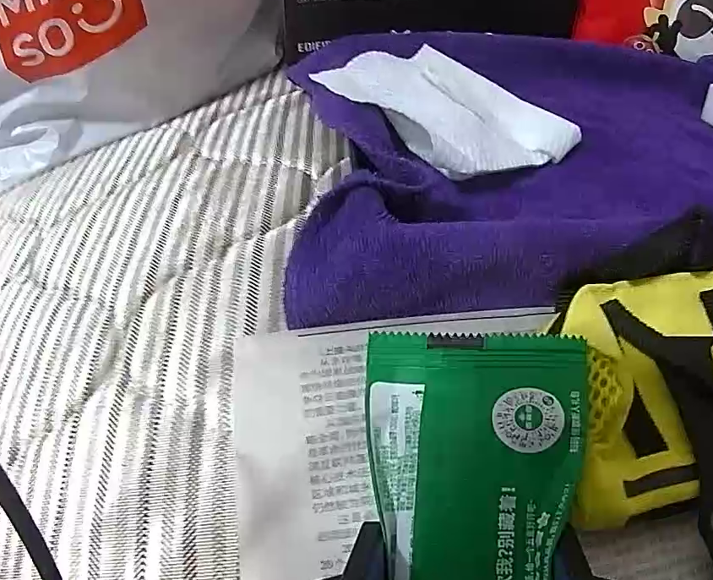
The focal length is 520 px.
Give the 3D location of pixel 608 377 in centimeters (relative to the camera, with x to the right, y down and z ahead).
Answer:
(6.7, 2.2, 12.5)

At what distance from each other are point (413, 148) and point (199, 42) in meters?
0.18

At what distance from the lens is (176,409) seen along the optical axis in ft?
0.51

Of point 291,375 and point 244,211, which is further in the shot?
point 244,211

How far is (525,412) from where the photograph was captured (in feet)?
0.36

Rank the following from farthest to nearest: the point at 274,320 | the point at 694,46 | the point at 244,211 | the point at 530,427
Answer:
the point at 694,46 > the point at 244,211 > the point at 274,320 > the point at 530,427

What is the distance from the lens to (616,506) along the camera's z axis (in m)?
0.10

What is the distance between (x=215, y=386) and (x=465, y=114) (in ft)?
0.50

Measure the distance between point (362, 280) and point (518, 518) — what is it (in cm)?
8.1

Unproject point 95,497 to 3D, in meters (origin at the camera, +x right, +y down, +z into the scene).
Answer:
(-0.083, 0.056, 0.135)

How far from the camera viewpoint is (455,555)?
9.5 cm

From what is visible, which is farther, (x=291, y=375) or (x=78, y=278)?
(x=78, y=278)

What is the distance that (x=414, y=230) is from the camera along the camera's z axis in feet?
0.49

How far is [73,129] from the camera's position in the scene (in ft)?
0.94

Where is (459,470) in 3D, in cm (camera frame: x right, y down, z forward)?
(2.2, 3.9, 10.5)

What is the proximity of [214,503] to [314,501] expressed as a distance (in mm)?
30

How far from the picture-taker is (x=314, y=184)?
0.789 feet

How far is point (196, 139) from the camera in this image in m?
0.29

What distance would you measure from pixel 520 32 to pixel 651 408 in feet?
1.03

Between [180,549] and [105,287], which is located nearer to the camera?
[180,549]

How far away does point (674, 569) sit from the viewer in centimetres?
10.0

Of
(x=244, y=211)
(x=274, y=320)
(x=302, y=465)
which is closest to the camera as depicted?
(x=302, y=465)

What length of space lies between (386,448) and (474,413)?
0.02 m
